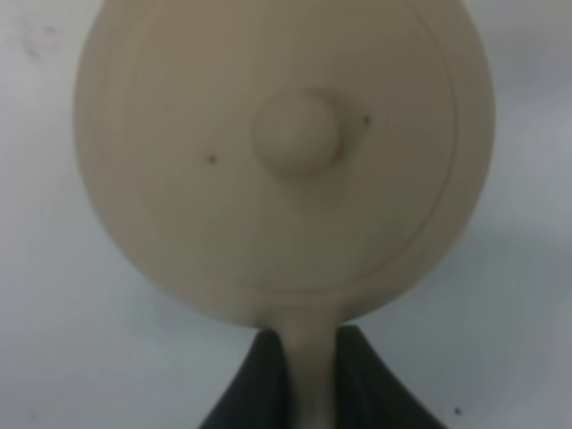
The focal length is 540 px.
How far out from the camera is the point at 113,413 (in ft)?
0.63

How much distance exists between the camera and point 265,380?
3.65 inches

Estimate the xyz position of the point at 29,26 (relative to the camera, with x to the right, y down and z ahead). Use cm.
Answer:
(-7.6, -5.7, 16.2)

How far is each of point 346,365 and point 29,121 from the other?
0.418 ft

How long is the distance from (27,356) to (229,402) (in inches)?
4.98

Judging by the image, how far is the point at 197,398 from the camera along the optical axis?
0.19 metres

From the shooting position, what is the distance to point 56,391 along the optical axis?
0.19m

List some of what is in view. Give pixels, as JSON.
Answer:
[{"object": "brown teapot", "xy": [281, 152]}]

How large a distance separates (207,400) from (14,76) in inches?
4.91

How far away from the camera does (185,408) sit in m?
0.19

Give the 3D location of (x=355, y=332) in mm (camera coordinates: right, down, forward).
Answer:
(15, 24, 111)

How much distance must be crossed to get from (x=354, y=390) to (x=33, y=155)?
130 millimetres

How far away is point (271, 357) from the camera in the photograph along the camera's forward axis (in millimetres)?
101

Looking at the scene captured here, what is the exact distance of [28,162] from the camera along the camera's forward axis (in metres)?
0.17

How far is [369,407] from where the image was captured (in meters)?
0.08
